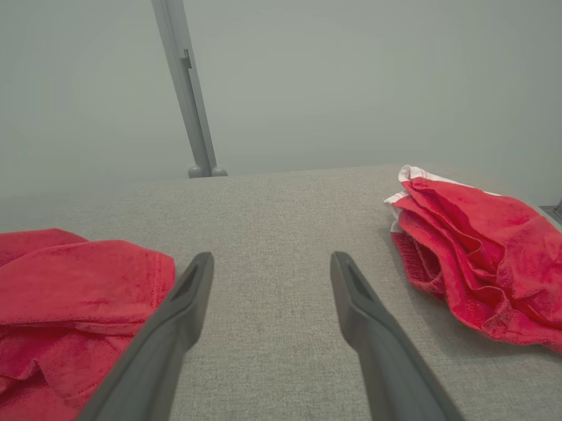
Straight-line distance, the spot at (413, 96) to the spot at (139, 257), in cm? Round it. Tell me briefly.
Measured in 3D, the distance from the spot at (413, 96) to the spot at (139, 257) is 66 centimeters.
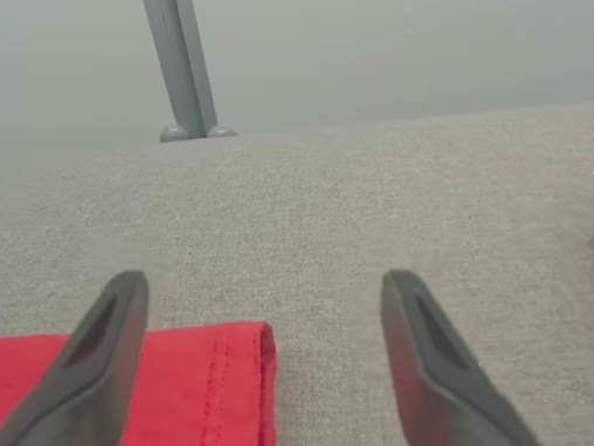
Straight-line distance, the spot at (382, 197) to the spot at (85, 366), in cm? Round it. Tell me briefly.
Measured in 3D, the distance from the spot at (382, 197) to the spot at (85, 366) is 25 centimeters.
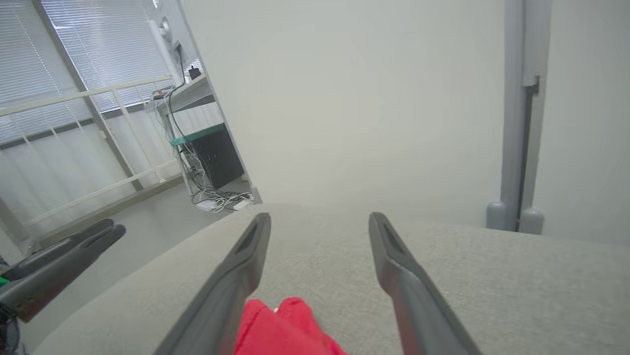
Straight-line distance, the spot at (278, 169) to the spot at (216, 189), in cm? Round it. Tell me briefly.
Measured in 3D, the distance from the spot at (278, 169) to the spot at (216, 189) is 149 centimeters.
